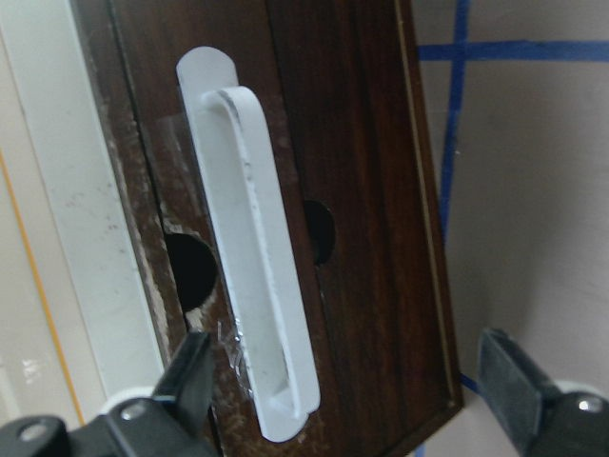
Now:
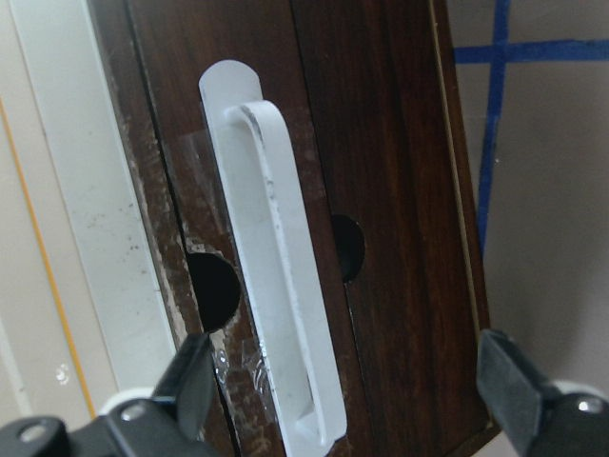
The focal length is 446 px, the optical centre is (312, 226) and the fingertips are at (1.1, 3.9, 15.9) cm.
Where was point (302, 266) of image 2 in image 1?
[278, 245]
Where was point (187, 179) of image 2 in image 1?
[165, 161]
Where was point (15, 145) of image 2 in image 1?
out of view
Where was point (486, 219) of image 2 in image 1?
[448, 207]
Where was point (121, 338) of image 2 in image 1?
[99, 316]
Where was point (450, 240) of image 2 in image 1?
[414, 227]
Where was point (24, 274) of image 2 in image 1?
[2, 251]
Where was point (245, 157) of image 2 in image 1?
[222, 141]
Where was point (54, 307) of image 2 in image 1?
[33, 285]
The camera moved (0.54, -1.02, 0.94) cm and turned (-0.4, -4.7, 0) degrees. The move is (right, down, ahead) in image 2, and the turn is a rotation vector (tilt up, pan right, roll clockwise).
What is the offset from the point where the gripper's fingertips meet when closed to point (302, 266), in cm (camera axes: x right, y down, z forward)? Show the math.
Same point in image 1: (278, 245)
Lens distortion: small
With the camera's turn undone = (278, 245) rotated by (0.4, 4.7, 0) degrees = (315, 242)
Parallax in y = 242 − 266 = -24 px
Pixels from centre = 242 − 226 = 16 px
Depth = (focal length × move down − pixels from centre × move ahead) ÷ parallax = (446 × (-1.02) − 16 × 0.94) ÷ (-24) = (-454.92 − 15.04) ÷ (-24) = -469.96 ÷ (-24) = 19.6 cm
Right of the camera = (x − centre x) × depth ÷ focal length = (302 − 312) × 19.6 ÷ 446 = -0.4 cm
Down from the camera = (y − centre y) × depth ÷ focal length = (266 − 226) × 19.6 ÷ 446 = 1.8 cm
From the fingertips = (right, down, depth) − fingertips = (-0.4, 1.8, 19.6) − (1.1, 3.9, 15.9) = (-1.5, -2.1, 3.7) cm
Between the fingers? no
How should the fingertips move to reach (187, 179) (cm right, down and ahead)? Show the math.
Same point in image 1: (165, 161)
Lens distortion: small
With the camera's turn undone = (165, 161) rotated by (0.4, 4.7, 0) degrees = (204, 159)
Parallax in y = 159 − 179 = -20 px
Pixels from centre = 159 − 226 = -67 px
Depth = (focal length × move down − pixels from centre × move ahead) ÷ parallax = (446 × (-1.02) − (-67) × 0.94) ÷ (-20) = (-454.92 − (-62.98)) ÷ (-20) = -391.94 ÷ (-20) = 19.6 cm
Right of the camera = (x − centre x) × depth ÷ focal length = (187 − 312) × 19.6 ÷ 446 = -5.5 cm
Down from the camera = (y − centre y) × depth ÷ focal length = (179 − 226) × 19.6 ÷ 446 = -2.1 cm
From the fingertips = (right, down, depth) − fingertips = (-5.5, -2.1, 19.6) − (1.1, 3.9, 15.9) = (-6.6, -6.0, 3.7) cm
Between the fingers? no
